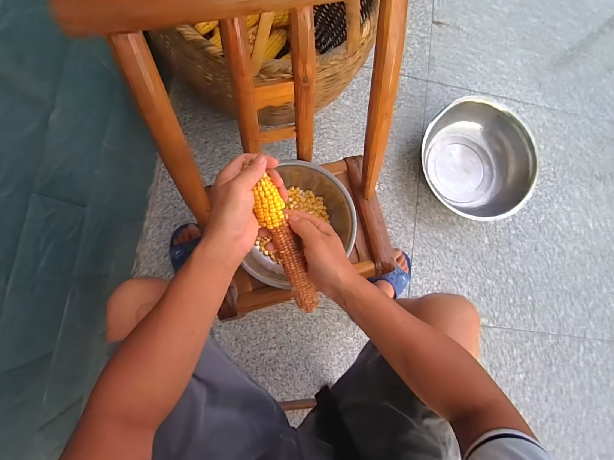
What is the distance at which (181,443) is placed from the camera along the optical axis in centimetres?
36.8

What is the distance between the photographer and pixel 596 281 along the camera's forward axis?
1.016 metres

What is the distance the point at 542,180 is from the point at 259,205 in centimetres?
111.1

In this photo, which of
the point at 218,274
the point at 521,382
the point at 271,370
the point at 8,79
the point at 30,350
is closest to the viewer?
the point at 218,274

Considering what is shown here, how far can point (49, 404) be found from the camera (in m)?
0.547

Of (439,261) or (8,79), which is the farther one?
(439,261)

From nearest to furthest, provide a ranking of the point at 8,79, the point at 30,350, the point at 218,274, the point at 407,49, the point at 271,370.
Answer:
the point at 218,274 → the point at 8,79 → the point at 30,350 → the point at 271,370 → the point at 407,49

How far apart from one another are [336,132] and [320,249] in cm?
67.2

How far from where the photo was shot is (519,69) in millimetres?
1078

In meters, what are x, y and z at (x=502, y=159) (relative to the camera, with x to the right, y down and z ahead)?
(0.640, -0.231, 0.958)

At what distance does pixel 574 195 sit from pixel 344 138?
2.805 ft

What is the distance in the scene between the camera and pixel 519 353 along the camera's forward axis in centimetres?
94.6

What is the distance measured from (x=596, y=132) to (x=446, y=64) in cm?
62.0

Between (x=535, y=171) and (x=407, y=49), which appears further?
(x=407, y=49)

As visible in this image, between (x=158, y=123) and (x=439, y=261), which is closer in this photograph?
(x=158, y=123)

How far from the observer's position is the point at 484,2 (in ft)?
3.579

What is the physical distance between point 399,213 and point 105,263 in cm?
82.3

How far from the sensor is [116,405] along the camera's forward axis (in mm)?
286

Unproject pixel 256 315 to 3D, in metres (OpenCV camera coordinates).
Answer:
(-0.146, 0.249, 0.852)

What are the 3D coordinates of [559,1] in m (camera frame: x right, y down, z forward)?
(0.960, -0.872, 1.116)

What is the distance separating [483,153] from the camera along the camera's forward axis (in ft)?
3.257

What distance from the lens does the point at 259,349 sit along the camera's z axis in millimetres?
841

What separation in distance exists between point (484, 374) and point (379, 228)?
0.312m
